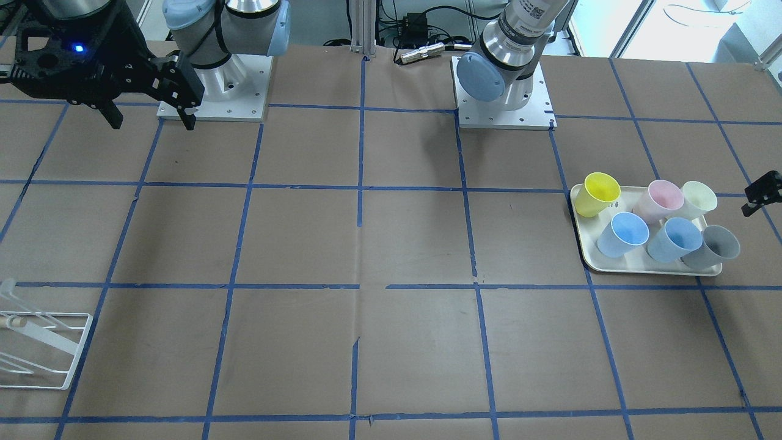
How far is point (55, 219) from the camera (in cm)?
90.0
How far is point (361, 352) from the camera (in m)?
0.789
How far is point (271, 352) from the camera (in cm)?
78.3
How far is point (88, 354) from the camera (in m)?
0.766
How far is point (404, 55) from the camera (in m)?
1.175
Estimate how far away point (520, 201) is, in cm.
97.6
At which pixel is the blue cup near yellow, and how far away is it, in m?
(612, 242), 0.861 m
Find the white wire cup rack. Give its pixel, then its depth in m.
(69, 329), 0.779 m
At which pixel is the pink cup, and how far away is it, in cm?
(662, 197), 93.8 cm
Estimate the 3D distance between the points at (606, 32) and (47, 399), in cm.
300.0
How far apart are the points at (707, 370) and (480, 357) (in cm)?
42.8
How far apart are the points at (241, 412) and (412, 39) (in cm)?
193.6
